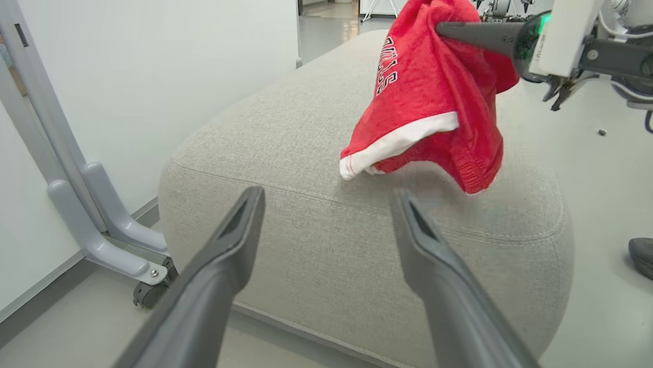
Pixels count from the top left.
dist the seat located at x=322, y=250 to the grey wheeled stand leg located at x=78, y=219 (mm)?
569 mm.
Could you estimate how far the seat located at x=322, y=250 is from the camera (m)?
0.375 m.
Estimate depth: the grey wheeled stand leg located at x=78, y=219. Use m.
0.627 m.
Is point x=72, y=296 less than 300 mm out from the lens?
No.
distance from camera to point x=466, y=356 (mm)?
64 mm.
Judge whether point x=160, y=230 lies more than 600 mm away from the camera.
Yes.
